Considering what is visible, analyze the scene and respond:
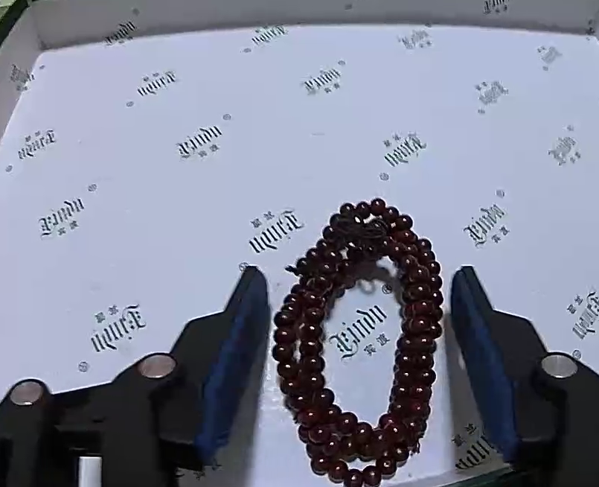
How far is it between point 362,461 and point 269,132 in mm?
118

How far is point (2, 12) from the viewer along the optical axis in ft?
0.72

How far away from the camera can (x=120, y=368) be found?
0.403 ft

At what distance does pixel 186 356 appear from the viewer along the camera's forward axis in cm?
9.0

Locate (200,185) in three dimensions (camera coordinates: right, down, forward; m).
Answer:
(-0.035, -0.019, 0.156)

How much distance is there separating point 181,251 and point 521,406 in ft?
0.35

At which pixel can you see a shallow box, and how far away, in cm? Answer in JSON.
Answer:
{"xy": [285, 130], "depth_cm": 17.0}

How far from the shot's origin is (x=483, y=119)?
0.17m

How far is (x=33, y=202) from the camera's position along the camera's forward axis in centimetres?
15.1

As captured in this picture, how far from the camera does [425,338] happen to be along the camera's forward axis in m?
0.12

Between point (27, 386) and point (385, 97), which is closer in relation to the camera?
point (27, 386)

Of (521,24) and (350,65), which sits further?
(521,24)

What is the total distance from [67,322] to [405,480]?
0.350 ft

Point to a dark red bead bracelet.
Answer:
[360, 340]

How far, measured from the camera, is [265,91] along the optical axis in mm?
181

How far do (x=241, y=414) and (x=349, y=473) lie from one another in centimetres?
3.2

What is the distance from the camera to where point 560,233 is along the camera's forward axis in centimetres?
14.7

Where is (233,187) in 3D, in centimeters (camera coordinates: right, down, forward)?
(-2.3, -1.9, 15.6)

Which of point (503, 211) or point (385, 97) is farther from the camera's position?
point (385, 97)
